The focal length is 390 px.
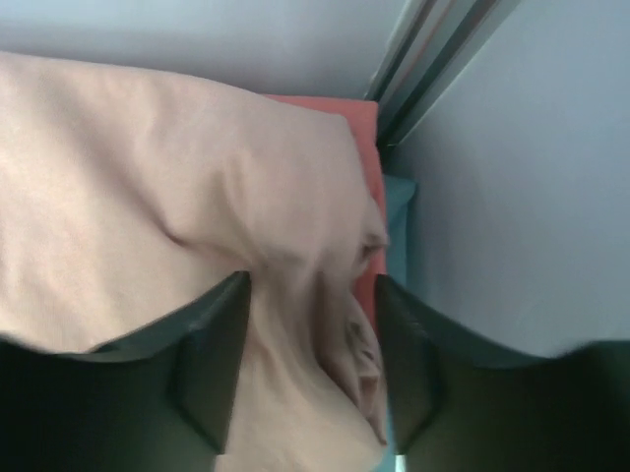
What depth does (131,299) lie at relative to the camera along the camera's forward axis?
14.3cm

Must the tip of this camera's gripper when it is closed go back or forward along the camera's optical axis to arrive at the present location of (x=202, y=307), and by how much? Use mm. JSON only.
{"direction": "back", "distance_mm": 45}

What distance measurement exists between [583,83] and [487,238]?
0.246 feet

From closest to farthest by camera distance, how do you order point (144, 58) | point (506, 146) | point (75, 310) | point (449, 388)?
point (449, 388) < point (75, 310) < point (506, 146) < point (144, 58)

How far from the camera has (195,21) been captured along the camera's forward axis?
19.3cm

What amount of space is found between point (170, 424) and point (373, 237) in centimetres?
10.7

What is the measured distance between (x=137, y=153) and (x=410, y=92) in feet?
0.512

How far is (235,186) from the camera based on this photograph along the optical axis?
0.151 meters

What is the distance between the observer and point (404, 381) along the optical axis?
0.099m

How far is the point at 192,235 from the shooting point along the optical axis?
14.9 cm

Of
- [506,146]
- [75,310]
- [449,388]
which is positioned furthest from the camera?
[506,146]

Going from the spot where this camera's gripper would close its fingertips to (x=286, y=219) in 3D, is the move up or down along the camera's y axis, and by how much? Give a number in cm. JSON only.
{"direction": "up", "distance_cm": 2.4}

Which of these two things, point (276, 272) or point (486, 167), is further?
point (486, 167)

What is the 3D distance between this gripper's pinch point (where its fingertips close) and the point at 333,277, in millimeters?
10

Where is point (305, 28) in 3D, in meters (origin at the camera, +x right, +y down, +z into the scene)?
(-0.006, -0.109, 0.201)

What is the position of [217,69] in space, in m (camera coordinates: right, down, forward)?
(-0.060, -0.100, 0.231)

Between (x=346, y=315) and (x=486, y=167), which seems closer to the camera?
(x=346, y=315)

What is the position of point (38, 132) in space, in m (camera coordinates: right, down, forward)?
(-0.109, -0.041, 0.150)

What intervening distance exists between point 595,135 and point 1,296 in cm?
21.2

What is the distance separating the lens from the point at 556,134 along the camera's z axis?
13.9 cm

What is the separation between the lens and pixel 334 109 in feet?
0.626

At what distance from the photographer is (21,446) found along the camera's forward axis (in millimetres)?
41

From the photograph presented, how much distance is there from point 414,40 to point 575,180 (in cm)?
11.2

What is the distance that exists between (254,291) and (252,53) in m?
0.144

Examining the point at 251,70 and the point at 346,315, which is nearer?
the point at 346,315

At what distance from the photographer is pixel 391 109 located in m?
0.248

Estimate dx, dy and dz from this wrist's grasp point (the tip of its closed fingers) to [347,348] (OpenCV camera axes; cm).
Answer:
(1.5, 2.7, 0.2)
